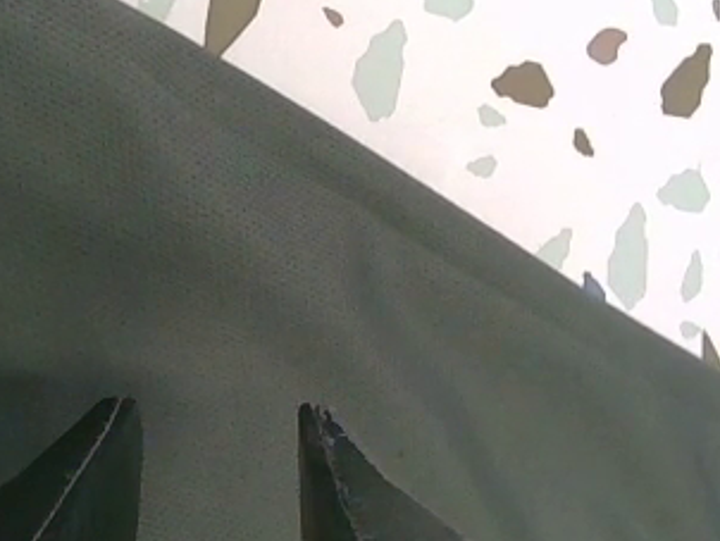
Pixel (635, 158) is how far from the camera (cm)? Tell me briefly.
The camera sees pixel (635, 158) at a depth of 24.8 centimeters.
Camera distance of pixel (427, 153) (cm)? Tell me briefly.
The estimated depth of pixel (427, 153) from the camera is 21.0 centimeters.
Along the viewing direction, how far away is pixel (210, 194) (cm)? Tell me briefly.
Seen from the camera, pixel (210, 194) lies at a depth of 18.0 centimeters.
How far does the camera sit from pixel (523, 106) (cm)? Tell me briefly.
Seen from the camera, pixel (523, 106) lies at a depth of 22.5 centimeters.
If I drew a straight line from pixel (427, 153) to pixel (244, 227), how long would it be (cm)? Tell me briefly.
A straight line from pixel (427, 153) to pixel (244, 227) would be 4.9 centimeters long.
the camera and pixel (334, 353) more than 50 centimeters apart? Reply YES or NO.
NO.
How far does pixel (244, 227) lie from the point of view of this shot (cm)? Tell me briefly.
Pixel (244, 227) appears at a camera distance of 18.5 centimeters.
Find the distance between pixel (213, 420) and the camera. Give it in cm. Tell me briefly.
From the lens, pixel (213, 420) is about 18.8 centimeters away.
